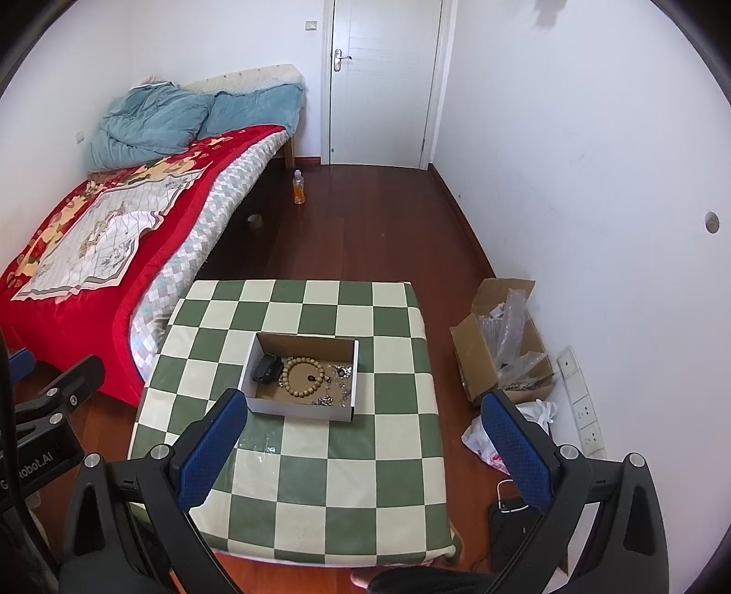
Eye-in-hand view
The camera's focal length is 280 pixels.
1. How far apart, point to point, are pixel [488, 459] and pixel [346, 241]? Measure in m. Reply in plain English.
roughly 1.244 m
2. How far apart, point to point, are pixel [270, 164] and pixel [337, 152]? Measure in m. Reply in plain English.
roughly 0.606 m
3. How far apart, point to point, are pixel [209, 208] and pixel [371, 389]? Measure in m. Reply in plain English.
roughly 0.847 m
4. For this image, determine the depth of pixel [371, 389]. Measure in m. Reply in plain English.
Looks like 0.490 m.
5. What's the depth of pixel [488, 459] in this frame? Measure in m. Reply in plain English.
Roughly 0.733 m.
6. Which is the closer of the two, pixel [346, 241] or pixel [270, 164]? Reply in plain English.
Pixel [346, 241].
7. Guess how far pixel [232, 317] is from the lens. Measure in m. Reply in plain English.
Approximately 0.571 m.
